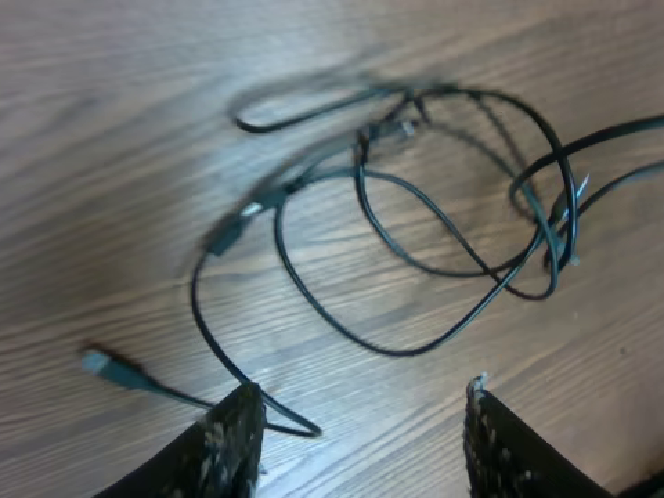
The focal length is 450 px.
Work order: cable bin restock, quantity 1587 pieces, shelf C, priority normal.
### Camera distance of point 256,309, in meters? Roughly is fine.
0.32 m.

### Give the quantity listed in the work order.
1587 pieces

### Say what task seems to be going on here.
A gripper seems to be getting ready to pick up or untangle something on the surface.

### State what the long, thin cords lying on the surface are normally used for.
They are normally used to carry power or data between electronic devices.

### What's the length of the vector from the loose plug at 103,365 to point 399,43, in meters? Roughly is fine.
0.30 m.

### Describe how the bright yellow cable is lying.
The cable is black, not yellow.

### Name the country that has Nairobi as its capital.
Nairobi is the capital of Kenya.

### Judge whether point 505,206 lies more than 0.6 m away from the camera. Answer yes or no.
No.

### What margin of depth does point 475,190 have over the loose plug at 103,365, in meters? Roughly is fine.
0.06 m.

